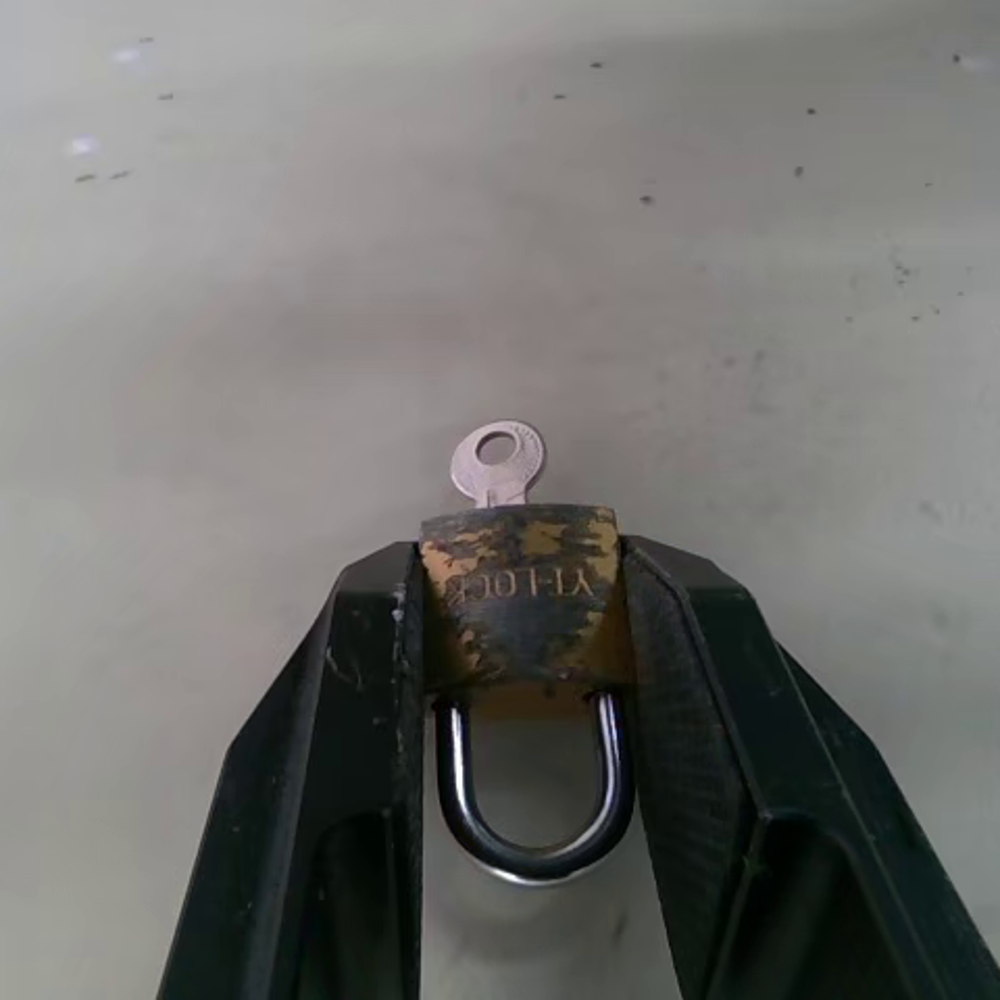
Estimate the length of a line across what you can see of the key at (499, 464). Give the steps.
Actual size ≈ 1.2 cm
Opposite edges: (451, 464), (542, 464)
Apparent size = 542 - 451 = 91 px
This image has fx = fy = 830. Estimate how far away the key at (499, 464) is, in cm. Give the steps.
Depth = focal length * actual size / apparent size = 830 * 1.2 / 91 = 10.9 cm
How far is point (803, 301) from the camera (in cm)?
12.8
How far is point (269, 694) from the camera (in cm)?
7.2
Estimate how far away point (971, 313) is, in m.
0.125
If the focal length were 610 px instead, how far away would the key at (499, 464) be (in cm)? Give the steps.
Depth = focal length * actual size / apparent size = 610 * 1.2 / 91 = 8.0 cm
